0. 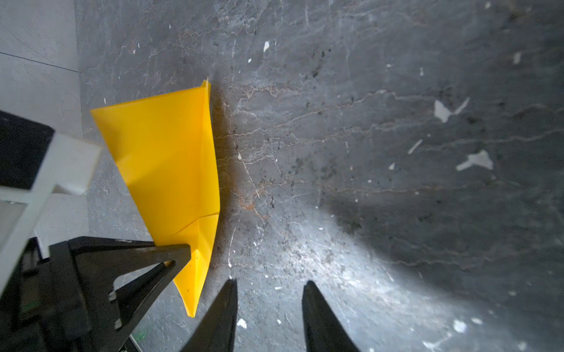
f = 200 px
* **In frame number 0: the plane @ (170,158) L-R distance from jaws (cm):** 8 left
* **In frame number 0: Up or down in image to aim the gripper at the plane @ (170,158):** up
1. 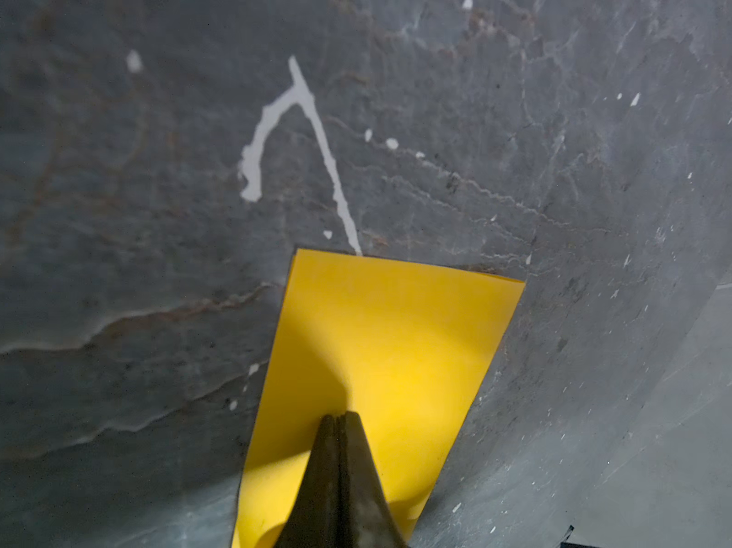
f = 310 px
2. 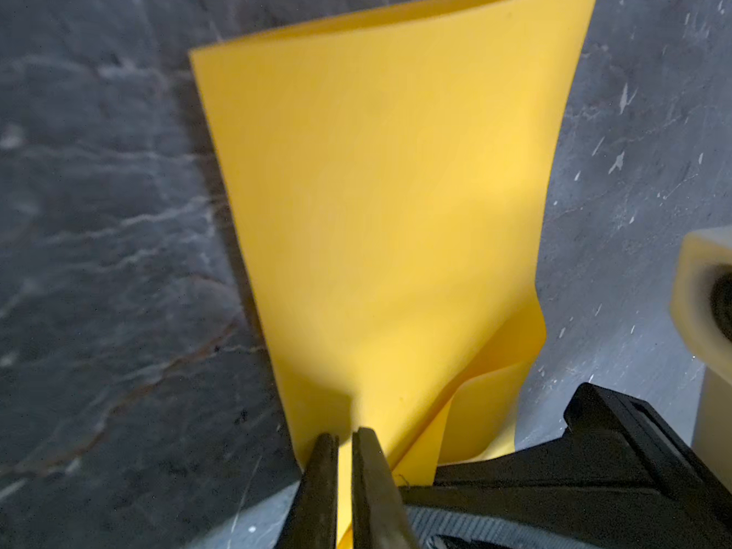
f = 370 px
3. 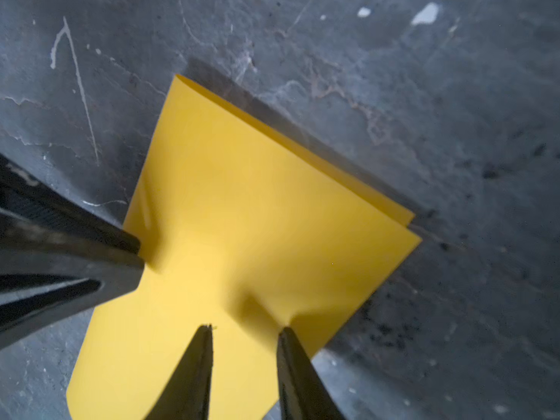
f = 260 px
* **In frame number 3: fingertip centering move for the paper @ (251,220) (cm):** 0 right and 4 up
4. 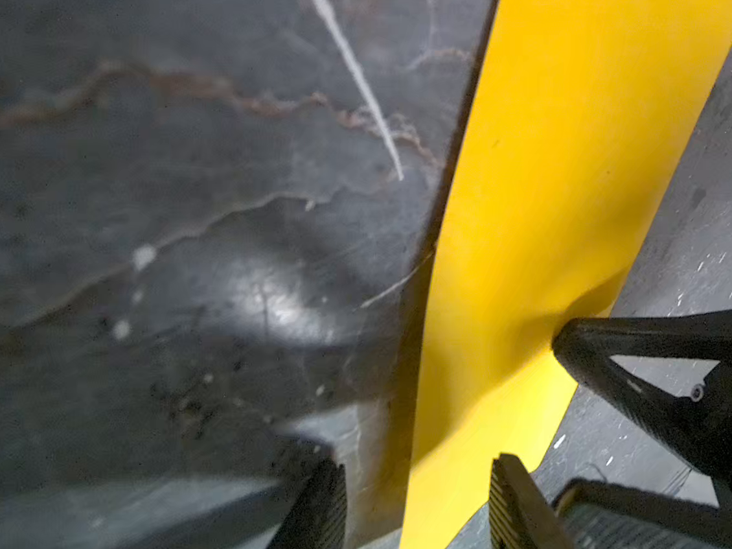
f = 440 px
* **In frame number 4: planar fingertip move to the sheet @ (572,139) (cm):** 4 right and 6 up
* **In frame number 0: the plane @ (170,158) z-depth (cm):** 15
